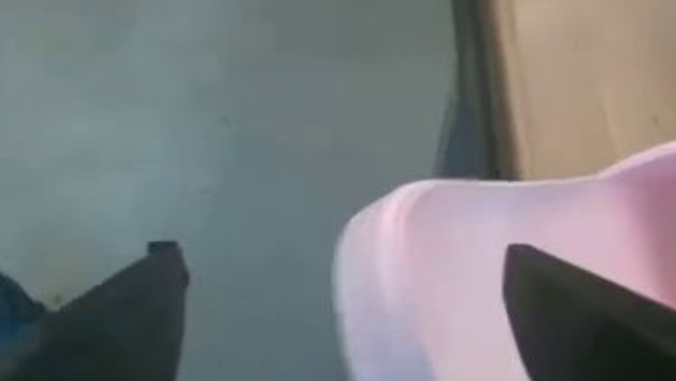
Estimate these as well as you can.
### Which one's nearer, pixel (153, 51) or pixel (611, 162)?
Pixel (611, 162).

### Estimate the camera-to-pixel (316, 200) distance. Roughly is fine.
Roughly 121 centimetres.

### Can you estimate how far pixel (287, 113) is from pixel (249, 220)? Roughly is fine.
Roughly 28 centimetres.

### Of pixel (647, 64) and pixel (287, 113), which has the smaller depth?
Pixel (647, 64).

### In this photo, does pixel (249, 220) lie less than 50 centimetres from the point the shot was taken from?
Nope.

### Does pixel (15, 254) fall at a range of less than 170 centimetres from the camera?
Yep.

